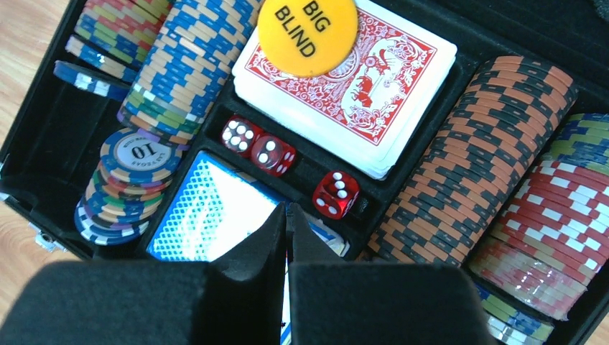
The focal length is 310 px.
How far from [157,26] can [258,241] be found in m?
0.131

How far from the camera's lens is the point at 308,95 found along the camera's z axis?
0.151m

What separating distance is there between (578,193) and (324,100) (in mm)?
110

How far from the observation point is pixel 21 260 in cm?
21.6

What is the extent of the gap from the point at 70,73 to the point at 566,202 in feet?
0.754

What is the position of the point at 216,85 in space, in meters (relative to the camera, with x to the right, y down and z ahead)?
(-0.043, -0.043, 0.157)

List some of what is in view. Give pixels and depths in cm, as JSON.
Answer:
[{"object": "red card deck", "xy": [359, 79], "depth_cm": 14.7}]

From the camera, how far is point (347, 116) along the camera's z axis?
0.148m

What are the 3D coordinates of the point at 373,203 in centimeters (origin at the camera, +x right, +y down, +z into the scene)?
(3.6, 1.6, 15.4)

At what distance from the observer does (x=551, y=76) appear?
0.118 meters

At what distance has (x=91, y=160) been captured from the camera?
196 millimetres

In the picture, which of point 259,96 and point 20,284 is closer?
point 259,96

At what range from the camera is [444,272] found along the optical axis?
34 millimetres

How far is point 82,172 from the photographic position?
0.648ft

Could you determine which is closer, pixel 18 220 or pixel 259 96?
pixel 259 96

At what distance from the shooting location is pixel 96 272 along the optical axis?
0.034 metres

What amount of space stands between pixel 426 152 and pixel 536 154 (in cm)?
4.3

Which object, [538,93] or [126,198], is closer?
[538,93]
